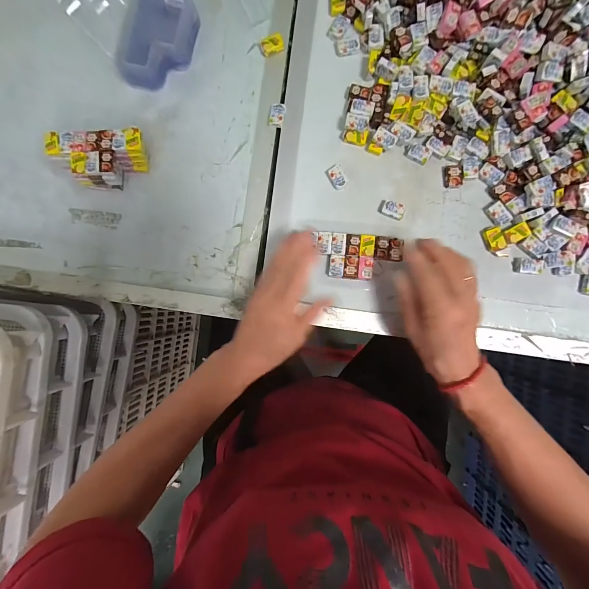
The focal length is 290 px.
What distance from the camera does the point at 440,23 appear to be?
32.4 cm

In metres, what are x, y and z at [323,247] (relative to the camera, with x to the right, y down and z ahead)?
(0.034, -0.055, 0.344)

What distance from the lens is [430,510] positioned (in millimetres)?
211

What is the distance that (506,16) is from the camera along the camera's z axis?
0.32 metres

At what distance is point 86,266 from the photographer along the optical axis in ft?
1.23

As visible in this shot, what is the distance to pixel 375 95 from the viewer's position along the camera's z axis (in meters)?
0.35

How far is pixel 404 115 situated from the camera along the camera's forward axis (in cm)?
33.8

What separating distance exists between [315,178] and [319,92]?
0.11 meters

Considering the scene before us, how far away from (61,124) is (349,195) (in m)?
0.40

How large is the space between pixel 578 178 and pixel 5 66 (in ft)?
2.38

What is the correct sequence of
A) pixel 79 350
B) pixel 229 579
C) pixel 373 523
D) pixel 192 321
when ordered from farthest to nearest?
pixel 192 321
pixel 79 350
pixel 373 523
pixel 229 579

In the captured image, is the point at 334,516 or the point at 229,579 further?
the point at 334,516

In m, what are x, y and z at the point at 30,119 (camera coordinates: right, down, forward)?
(-0.355, -0.236, 0.390)

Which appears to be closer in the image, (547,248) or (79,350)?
(547,248)

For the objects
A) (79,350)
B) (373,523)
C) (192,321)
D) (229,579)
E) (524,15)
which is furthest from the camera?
(192,321)

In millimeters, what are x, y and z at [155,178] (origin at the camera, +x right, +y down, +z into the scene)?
(-178, -149, 373)

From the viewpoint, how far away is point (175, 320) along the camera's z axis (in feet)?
2.87

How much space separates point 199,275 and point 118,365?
0.33 meters

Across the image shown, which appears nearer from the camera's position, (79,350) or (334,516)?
(334,516)

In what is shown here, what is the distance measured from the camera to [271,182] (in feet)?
1.19

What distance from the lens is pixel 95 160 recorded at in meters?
0.34

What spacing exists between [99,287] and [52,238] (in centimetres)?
9.7

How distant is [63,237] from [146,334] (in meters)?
0.41
